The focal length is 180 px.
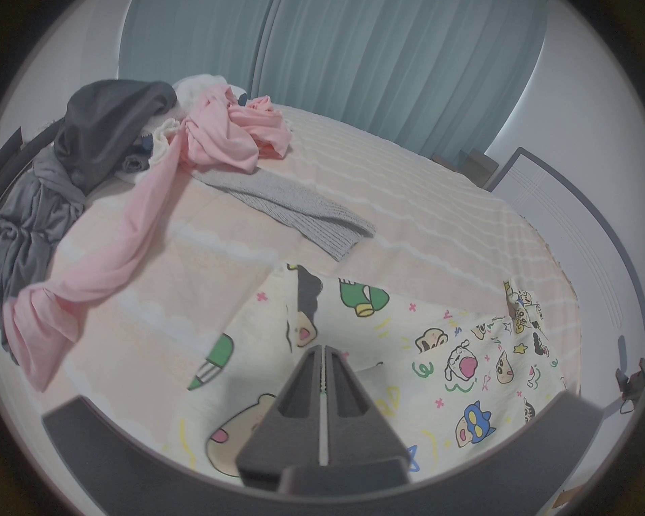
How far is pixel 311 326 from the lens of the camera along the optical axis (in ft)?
0.367

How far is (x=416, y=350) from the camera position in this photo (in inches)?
4.84

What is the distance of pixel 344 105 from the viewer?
2.936 ft

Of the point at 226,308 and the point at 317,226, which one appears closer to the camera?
the point at 226,308

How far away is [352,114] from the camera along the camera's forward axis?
0.933 metres

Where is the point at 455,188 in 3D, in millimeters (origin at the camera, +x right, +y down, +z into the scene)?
(527, -276, 562)

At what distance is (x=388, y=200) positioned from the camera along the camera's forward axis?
0.283 m

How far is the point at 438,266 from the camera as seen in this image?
0.208 m

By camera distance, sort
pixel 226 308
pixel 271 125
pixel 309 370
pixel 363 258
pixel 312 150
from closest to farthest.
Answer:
pixel 309 370, pixel 226 308, pixel 363 258, pixel 271 125, pixel 312 150

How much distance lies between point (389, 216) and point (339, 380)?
0.763ft

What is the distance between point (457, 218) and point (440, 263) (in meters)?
0.254

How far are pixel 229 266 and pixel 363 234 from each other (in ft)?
0.456

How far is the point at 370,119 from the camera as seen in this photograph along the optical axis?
3.088 feet

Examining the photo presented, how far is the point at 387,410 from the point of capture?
8.8 centimetres

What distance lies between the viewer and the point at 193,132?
14.4 cm

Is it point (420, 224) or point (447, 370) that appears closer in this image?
point (447, 370)

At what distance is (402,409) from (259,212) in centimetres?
21.4

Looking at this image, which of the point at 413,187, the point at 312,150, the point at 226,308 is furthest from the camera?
the point at 413,187

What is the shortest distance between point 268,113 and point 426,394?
14.79 inches

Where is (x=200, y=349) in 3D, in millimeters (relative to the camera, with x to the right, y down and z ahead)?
(-73, 55, 84)

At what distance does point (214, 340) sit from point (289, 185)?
178mm

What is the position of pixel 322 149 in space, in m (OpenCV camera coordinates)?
(0.000, -0.248, 0.363)

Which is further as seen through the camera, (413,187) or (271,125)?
(413,187)
